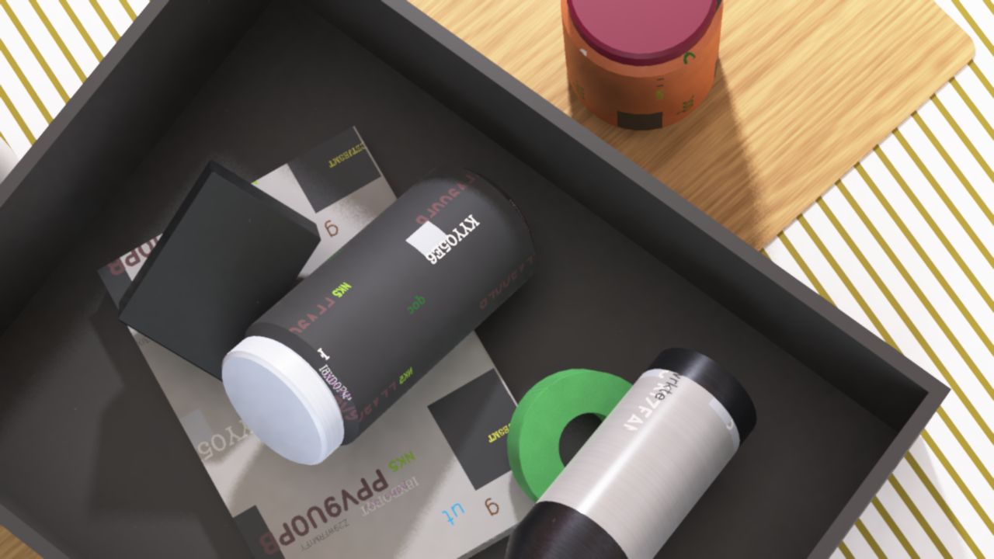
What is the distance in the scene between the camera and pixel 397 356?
1.131 meters

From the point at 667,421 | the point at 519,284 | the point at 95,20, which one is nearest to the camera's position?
the point at 667,421

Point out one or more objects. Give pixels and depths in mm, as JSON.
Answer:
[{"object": "jar", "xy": [379, 314], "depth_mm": 1127}]

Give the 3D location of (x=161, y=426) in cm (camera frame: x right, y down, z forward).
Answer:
(-16.5, 7.3, 122.5)

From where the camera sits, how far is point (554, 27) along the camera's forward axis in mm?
1262

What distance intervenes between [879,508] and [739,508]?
0.068 meters

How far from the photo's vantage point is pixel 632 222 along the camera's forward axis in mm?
1195

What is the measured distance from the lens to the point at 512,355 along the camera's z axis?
4.012ft

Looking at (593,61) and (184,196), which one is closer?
(593,61)

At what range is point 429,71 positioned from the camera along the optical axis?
47.45 inches

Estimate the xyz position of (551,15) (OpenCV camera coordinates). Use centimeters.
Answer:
(2.8, -13.4, 126.4)

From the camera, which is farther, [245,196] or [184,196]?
[184,196]

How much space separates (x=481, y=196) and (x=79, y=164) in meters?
0.193

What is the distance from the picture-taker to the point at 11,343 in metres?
1.238

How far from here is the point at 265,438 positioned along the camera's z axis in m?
1.150

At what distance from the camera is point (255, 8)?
1256mm

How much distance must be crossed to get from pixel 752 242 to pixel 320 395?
251 millimetres

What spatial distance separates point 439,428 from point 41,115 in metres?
0.268
